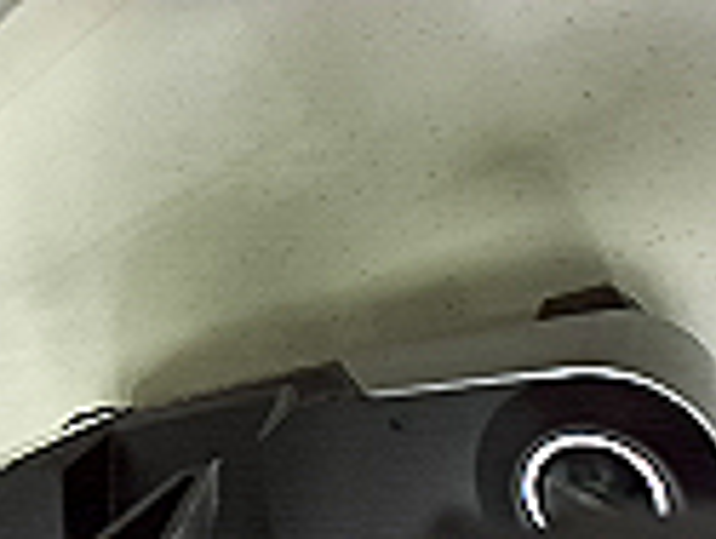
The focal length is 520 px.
Of pixel x=54, y=209 and pixel x=426, y=71, the camera is closer to pixel x=426, y=71.
Of pixel x=254, y=369 and pixel x=466, y=272, the camera is closer to pixel x=466, y=272.
Of pixel x=191, y=106 and pixel x=598, y=146, the camera is closer to pixel x=598, y=146.
Looking through the camera, pixel x=535, y=106 is about 52.8 cm away.
Straight-line distance, pixel x=54, y=209 to pixel x=598, y=146: 76.0 cm.
In the real scene, pixel x=191, y=106 and pixel x=535, y=106 are separated by 43.4 cm, point to point.
